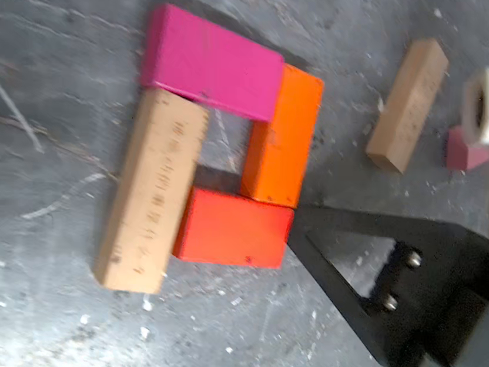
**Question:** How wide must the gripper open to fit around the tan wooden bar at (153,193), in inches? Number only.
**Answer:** 1.1

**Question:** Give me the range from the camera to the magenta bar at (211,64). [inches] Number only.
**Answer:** 6.2

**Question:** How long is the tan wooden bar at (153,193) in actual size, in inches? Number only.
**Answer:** 2.9

